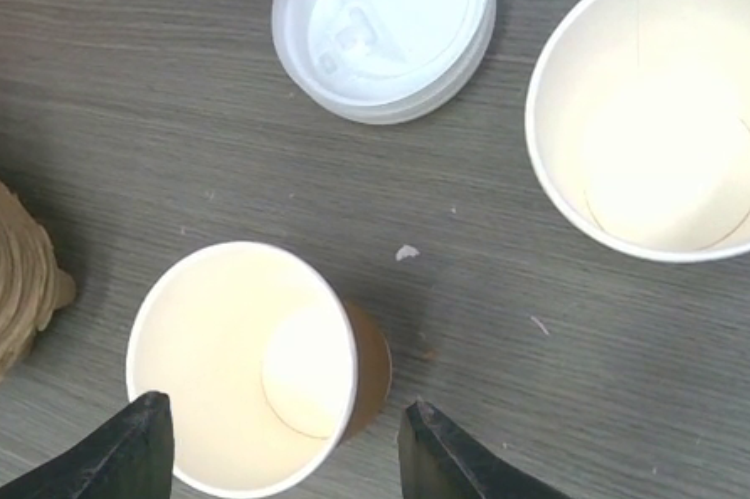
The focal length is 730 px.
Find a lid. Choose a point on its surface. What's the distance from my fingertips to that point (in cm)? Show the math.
Where the fingertips would meet: at (284, 418), depth ≈ 14.9 cm
Lid: at (384, 19), depth ≈ 30.8 cm
Forward = object depth - fingertip depth = 30.8 - 14.9 = 15.9 cm
Right of the fingertips ≈ 3.9 cm
Down from the fingertips ≈ -15.0 cm
Distance = √(forward² + right² + down²) = √(15.9² + 3.9² + (-15.0)²) = 22.2 cm
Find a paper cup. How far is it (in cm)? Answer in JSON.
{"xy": [707, 101], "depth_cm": 27.0}
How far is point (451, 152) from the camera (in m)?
0.317
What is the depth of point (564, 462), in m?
0.291
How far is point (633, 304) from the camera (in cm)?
28.5
